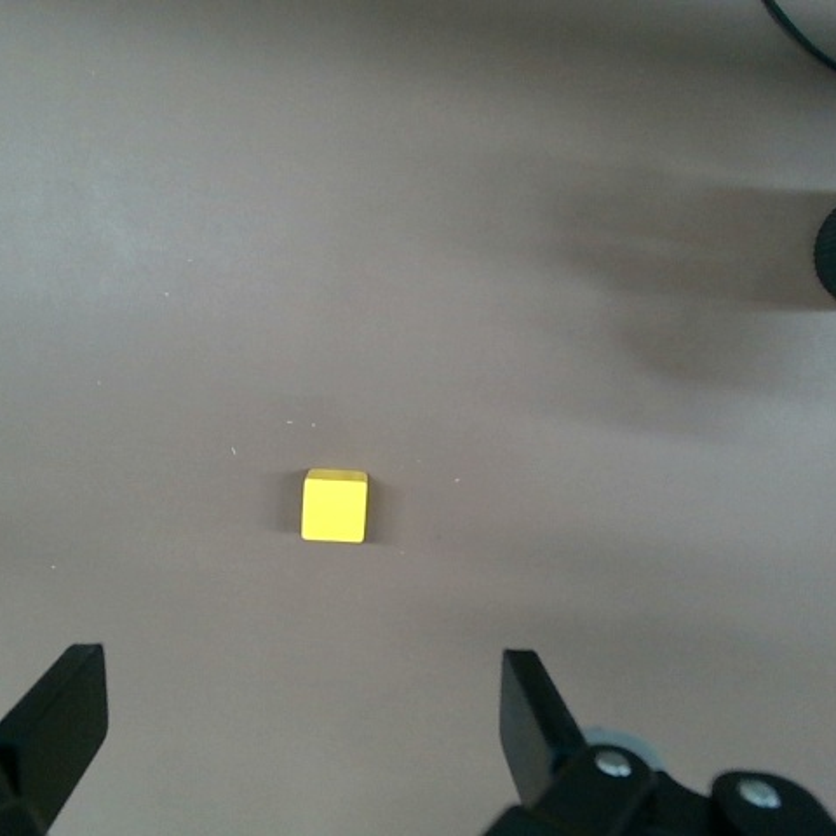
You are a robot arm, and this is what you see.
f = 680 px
The forward offset of the yellow block from the gripper's fingertips along the tool axis is 36 cm.
